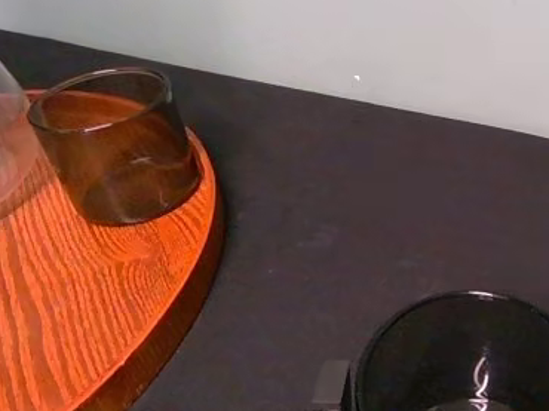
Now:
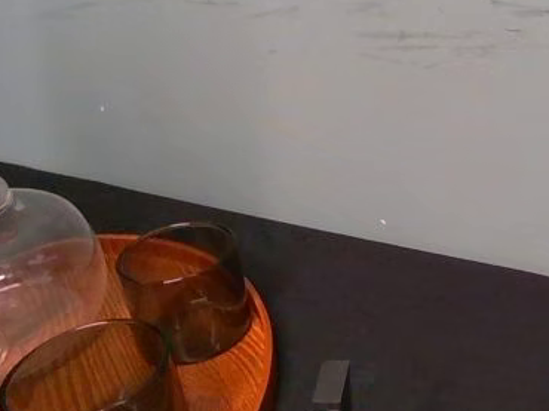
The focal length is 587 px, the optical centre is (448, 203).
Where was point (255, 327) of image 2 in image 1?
[202, 187]
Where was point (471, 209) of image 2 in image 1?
[452, 60]
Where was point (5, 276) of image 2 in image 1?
out of view
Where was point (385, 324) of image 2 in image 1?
[349, 185]
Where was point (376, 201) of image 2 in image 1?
[347, 52]
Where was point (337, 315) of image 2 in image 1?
[297, 176]
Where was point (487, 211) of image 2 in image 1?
[471, 61]
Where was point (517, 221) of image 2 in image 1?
[504, 73]
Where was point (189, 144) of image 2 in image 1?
out of view
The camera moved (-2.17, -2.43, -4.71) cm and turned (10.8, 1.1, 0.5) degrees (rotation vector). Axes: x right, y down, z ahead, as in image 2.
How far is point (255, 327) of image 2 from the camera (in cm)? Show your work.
In image 1: (202, 187)
Lens distortion: small
With the camera's turn undone = (202, 187) rotated by (-10.8, -1.1, -0.5) degrees = (186, 301)
Parallax in x = 186 - 255 = -69 px
Pixels from centre = 186 - 448 = -262 px
Depth = (focal length * move right - pixels from centre * move ahead) / parallax = (587 * (-2.17) - (-262) * (-4.71)) / (-69) = (-1273.79 - 1234.02) / (-69) = -2507.81 / (-69) = 36.3 cm
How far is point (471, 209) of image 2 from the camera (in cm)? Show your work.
In image 1: (452, 60)
Lens distortion: small
With the camera's turn undone = (452, 60) rotated by (-10.8, -1.1, -0.5) degrees = (440, 173)
Parallax in y = 173 - 209 = -36 px
Pixels from centre = 173 - 203 = -30 px
Depth = (focal length * move down - pixels from centre * move ahead) / parallax = (587 * (-2.43) - (-30) * (-4.71)) / (-36) = (-1426.41 - 141.3) / (-36) = -1567.71 / (-36) = 43.5 cm
